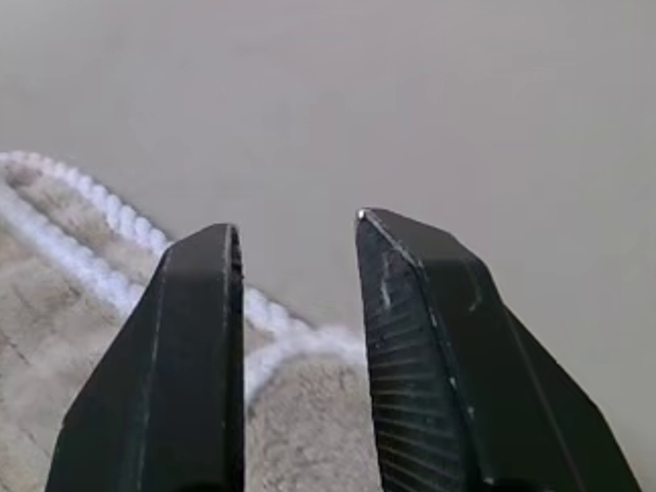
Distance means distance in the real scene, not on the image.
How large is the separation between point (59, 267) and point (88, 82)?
0.117 metres

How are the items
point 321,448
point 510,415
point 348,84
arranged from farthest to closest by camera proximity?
1. point 348,84
2. point 321,448
3. point 510,415

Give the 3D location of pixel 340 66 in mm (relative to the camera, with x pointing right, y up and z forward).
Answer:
(4, 64, 285)

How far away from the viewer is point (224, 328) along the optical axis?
71 millimetres

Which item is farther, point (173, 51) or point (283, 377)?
point (173, 51)

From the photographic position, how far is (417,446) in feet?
0.242

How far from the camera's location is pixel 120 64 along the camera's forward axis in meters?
0.333

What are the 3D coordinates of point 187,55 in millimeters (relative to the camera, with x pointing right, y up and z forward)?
(-57, 78, 321)

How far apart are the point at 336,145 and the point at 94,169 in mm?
92

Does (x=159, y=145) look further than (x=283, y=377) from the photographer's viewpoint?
Yes

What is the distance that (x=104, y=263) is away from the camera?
0.790ft

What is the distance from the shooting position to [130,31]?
1.158ft

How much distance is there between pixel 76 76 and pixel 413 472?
0.303 meters

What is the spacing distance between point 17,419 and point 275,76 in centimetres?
15.3

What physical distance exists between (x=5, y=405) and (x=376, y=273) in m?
0.151

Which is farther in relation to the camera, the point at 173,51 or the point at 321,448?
the point at 173,51

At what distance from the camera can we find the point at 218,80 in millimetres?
302

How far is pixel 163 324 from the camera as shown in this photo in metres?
0.073

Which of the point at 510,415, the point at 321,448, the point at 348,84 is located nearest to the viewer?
the point at 510,415

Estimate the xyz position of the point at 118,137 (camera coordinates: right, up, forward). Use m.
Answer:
(-0.078, 0.041, 0.294)

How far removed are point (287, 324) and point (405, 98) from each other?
0.310 feet

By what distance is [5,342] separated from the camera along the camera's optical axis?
0.225 meters

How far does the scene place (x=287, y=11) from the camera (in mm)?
324
